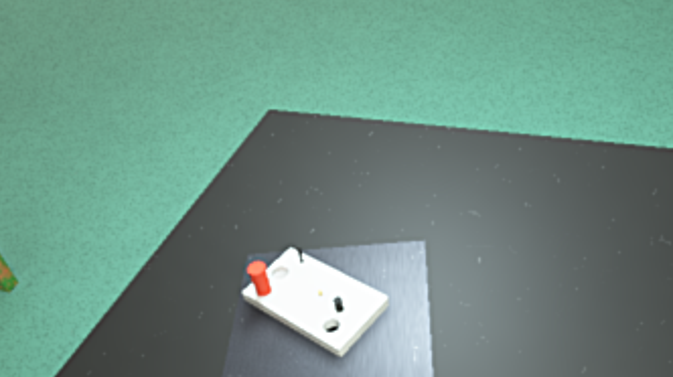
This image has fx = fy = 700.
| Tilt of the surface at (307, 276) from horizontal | 0° |
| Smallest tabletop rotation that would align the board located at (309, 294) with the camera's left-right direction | 40° |
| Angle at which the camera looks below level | 39° |
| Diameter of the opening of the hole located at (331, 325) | 0.03 meters |
